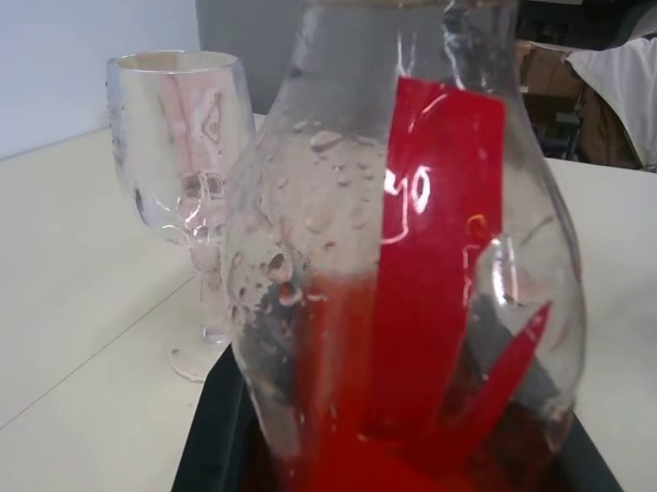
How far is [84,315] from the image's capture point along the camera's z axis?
1.019 ft

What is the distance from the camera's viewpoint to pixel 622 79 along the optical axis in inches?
42.06

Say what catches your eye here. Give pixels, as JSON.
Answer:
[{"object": "wine glass", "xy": [183, 150]}, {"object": "drink", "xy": [339, 438]}]

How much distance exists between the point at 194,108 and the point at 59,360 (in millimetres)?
201

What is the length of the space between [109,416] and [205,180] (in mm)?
150

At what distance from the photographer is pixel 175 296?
330 mm

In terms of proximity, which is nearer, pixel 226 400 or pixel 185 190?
pixel 226 400

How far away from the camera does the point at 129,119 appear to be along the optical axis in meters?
0.178

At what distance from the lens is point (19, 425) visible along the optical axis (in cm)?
23.2

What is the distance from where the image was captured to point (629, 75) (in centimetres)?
105.8

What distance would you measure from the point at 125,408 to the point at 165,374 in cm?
3.0

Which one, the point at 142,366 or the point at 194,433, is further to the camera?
the point at 142,366

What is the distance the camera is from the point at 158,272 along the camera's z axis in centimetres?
35.6

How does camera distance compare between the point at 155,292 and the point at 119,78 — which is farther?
the point at 155,292

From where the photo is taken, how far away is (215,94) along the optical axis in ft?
0.608

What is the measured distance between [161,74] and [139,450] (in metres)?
0.188

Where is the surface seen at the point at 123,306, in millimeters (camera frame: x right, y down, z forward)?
(-156, 46, 320)

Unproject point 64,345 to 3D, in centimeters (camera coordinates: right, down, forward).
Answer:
(-18.0, 6.8, 28.4)
